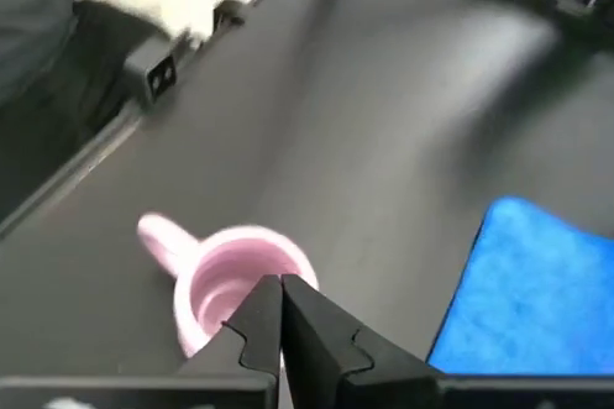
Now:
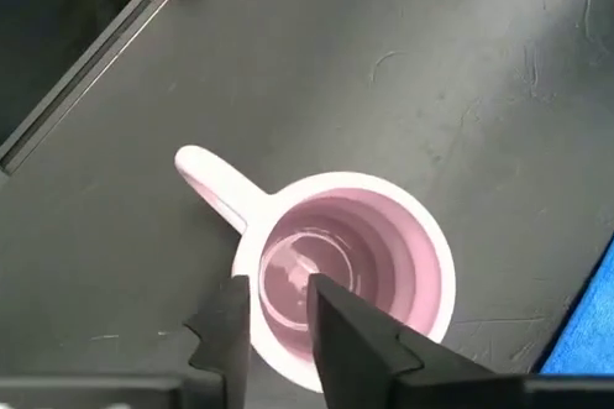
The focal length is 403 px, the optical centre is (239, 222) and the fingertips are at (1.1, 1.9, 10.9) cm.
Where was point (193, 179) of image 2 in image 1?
[147, 238]
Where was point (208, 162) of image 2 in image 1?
[161, 223]
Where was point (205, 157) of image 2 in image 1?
[159, 221]
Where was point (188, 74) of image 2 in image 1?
[150, 177]
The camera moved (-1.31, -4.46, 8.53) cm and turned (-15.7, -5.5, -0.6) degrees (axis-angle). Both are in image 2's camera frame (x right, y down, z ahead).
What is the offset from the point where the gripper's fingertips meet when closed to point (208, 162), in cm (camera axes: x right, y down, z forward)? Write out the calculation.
In image 1: (161, 223)
Lens distortion: small
With the camera's turn undone = (161, 223) rotated by (15.7, 5.5, 0.6) degrees = (199, 110)
Parallax in y = 110 - 162 = -52 px
Pixels from centre = 110 - 222 = -112 px
Depth = (focal length · move down - pixels from centre · move ahead) / parallax = (403 · (-4.46) - (-112) · 8.53) / (-52) = (-1797.38 - (-955.36)) / (-52) = -842.02 / (-52) = 16.2 cm
Right of the camera = (x - centre x) · depth / focal length = (208 - 239) · 16.2 / 403 = -1.2 cm
Down from the camera = (y - centre y) · depth / focal length = (162 - 222) · 16.2 / 403 = -2.4 cm
From the fingertips = (right, down, depth) - fingertips = (-1.2, -2.4, 16.2) - (1.1, 1.9, 10.9) = (-2.3, -4.3, 5.3) cm
Would the fingertips close on that exact spot? no
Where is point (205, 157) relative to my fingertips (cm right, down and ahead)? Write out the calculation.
In image 1: (159, 221)
Lens distortion: small
With the camera's turn undone = (159, 221) rotated by (15.7, 5.5, 0.6) degrees = (197, 108)
Parallax in y = 108 - 157 = -49 px
Pixels from centre = 108 - 222 = -114 px
Depth = (focal length · move down - pixels from centre · move ahead) / parallax = (403 · (-4.46) - (-114) · 8.53) / (-49) = (-1797.38 - (-972.42)) / (-49) = -824.96 / (-49) = 16.8 cm
Right of the camera = (x - centre x) · depth / focal length = (205 - 239) · 16.8 / 403 = -1.4 cm
Down from the camera = (y - centre y) · depth / focal length = (157 - 222) · 16.8 / 403 = -2.7 cm
From the fingertips = (right, down, depth) - fingertips = (-1.4, -2.7, 16.8) - (1.1, 1.9, 10.9) = (-2.5, -4.6, 5.9) cm
Would the fingertips close on that exact spot? no
